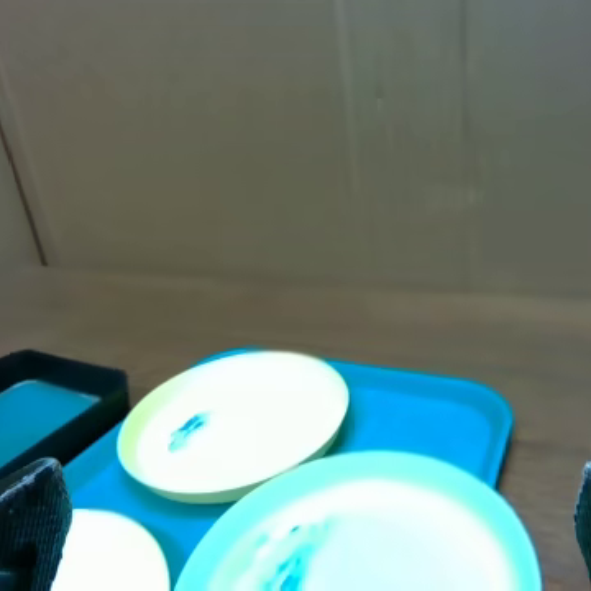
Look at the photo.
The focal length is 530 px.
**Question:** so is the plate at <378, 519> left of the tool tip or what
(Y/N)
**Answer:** N

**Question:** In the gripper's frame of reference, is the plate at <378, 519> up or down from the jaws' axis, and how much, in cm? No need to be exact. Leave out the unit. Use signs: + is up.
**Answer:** -19

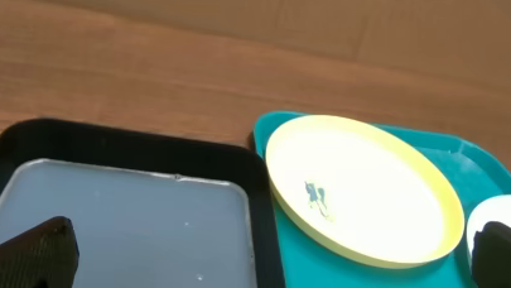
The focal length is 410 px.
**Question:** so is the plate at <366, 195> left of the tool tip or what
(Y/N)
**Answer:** N

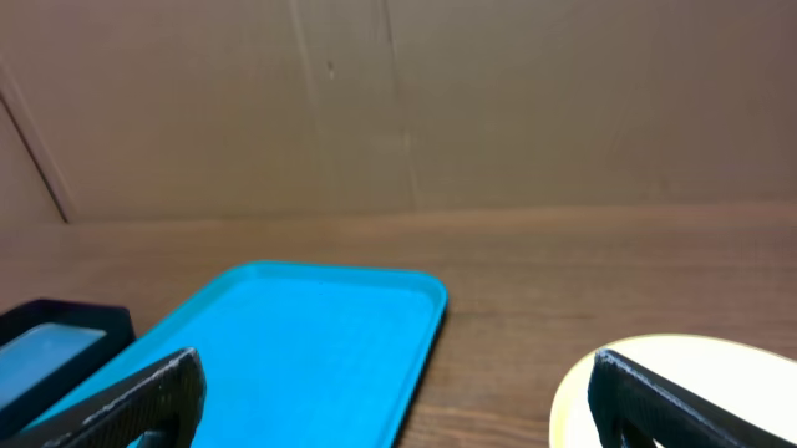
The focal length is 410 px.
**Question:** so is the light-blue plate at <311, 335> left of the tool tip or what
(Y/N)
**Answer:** Y

